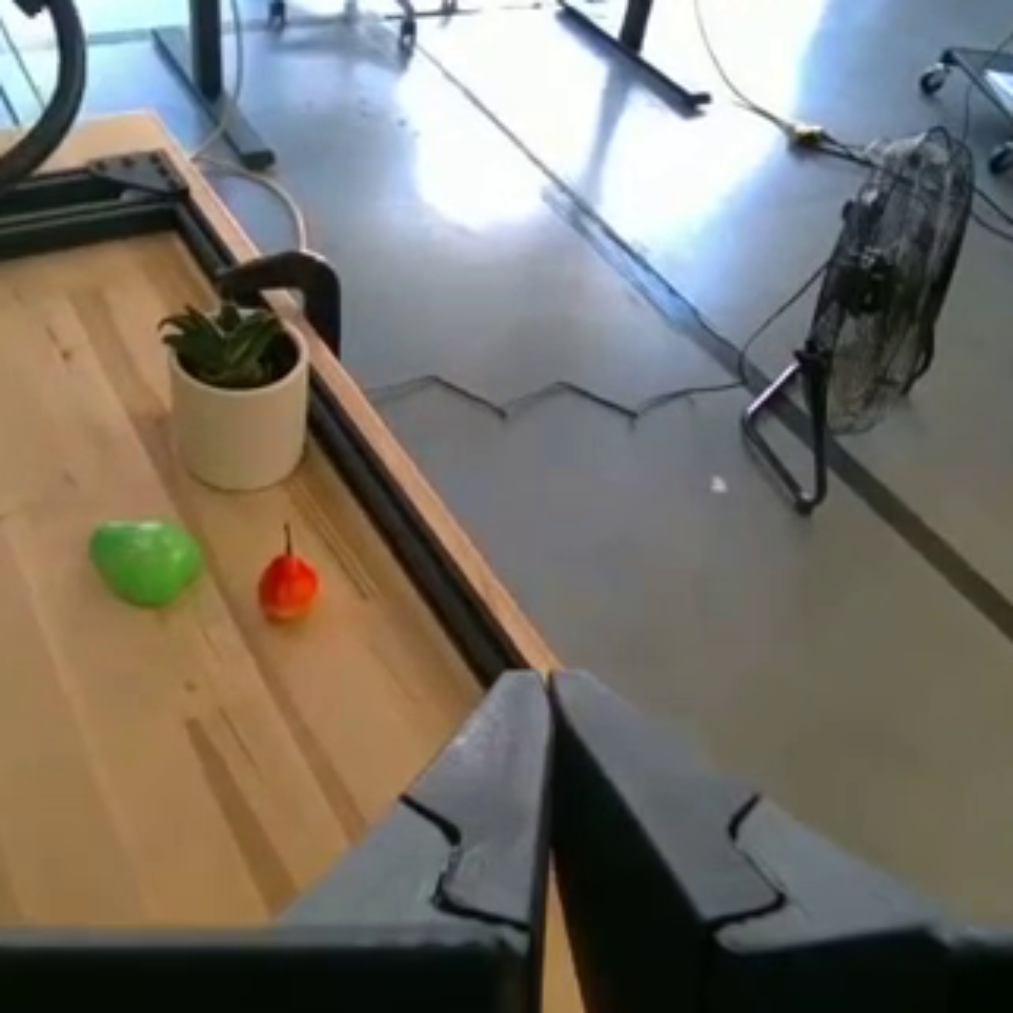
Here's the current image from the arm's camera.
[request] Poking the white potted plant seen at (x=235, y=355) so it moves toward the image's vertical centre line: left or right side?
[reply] left
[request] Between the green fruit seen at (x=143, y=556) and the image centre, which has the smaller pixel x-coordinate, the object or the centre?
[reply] the object
